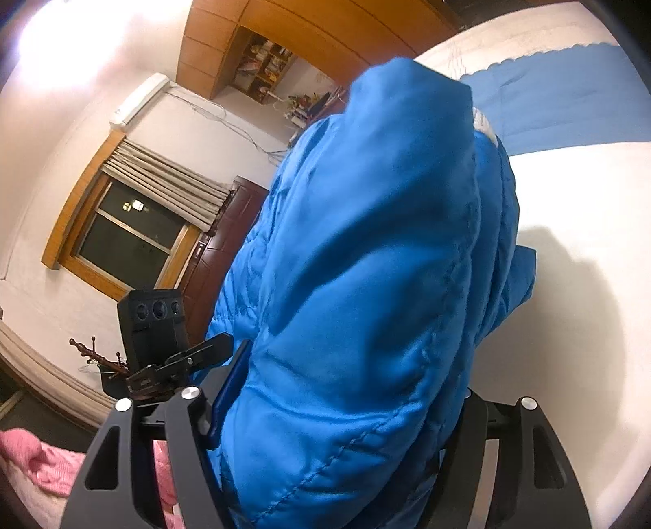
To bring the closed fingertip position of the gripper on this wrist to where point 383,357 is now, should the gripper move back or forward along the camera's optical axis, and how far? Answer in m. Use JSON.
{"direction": "back", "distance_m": 0.075}

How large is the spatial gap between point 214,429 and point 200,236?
2281mm

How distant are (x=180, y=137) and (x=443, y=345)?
8.685 ft

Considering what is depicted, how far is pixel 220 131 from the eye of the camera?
2069mm

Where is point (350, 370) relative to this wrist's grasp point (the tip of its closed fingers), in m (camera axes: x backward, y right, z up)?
(0.074, 0.005, 0.013)

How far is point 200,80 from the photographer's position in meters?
1.705

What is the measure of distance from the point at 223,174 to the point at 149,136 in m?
0.907

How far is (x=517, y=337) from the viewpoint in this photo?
0.117m

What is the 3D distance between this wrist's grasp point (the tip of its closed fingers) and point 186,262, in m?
2.214

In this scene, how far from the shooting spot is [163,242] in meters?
1.875

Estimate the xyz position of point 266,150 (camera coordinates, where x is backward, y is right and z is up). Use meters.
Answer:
(-2.355, -0.617, 1.287)

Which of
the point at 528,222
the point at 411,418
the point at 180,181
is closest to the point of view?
the point at 411,418

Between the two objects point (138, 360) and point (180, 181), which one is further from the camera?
point (180, 181)

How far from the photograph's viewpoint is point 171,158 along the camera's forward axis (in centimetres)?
181.6

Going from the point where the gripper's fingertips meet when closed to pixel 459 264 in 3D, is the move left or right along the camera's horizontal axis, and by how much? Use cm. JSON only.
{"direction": "right", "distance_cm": 3.2}

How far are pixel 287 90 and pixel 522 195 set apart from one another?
281.0 centimetres

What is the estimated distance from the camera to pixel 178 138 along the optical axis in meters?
1.834

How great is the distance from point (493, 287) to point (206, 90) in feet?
9.478

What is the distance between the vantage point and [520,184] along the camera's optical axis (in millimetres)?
154

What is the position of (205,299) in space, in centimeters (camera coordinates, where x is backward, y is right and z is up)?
(-205.1, -108.4, -25.1)

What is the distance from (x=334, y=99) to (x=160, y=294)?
218.8cm

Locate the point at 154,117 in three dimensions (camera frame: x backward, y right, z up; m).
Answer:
(-1.658, -1.689, 1.535)

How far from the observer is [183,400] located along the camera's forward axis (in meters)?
0.068

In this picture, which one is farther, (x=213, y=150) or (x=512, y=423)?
(x=213, y=150)

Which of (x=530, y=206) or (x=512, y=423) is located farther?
(x=530, y=206)

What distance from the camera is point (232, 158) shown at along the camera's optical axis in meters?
2.171

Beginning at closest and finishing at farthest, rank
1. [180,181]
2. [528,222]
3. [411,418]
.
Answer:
[411,418]
[528,222]
[180,181]
